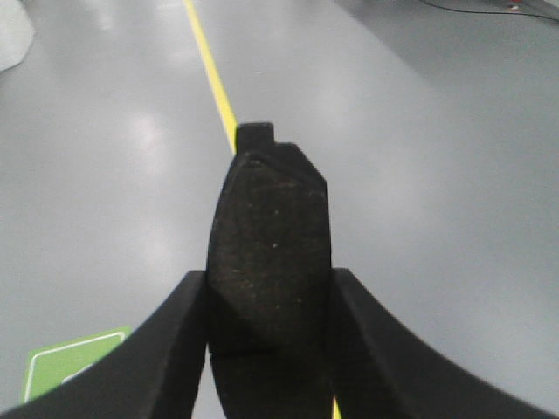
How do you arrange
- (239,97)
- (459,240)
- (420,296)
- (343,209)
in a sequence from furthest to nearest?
1. (239,97)
2. (343,209)
3. (459,240)
4. (420,296)

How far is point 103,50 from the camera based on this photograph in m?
2.82

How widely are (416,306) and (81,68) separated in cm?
236.8

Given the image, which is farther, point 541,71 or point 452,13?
point 452,13

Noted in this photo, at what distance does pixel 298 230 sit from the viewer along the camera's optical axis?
119 millimetres

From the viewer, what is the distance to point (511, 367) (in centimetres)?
105.1

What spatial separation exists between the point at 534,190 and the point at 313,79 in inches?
45.52

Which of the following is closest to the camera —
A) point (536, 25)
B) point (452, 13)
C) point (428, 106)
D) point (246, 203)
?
point (246, 203)

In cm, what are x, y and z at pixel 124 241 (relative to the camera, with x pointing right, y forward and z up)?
(-50.1, 149.6, -17.4)

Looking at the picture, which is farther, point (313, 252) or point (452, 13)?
point (452, 13)

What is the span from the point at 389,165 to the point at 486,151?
374 mm

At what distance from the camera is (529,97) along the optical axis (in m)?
1.91

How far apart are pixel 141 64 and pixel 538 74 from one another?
2113 mm

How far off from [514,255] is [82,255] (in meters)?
1.38

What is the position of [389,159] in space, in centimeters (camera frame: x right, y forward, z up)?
(47.2, 168.9, 12.5)

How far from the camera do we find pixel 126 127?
6.779 ft

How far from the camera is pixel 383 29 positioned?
8.516ft

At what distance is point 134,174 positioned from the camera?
1.78 m

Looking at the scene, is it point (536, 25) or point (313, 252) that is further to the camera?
point (536, 25)

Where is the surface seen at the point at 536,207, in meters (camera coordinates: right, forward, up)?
(0.880, 1.429, -0.053)

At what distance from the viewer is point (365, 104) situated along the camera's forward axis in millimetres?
1999

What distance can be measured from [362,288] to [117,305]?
1.32 m

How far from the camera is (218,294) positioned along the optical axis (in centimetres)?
12.1
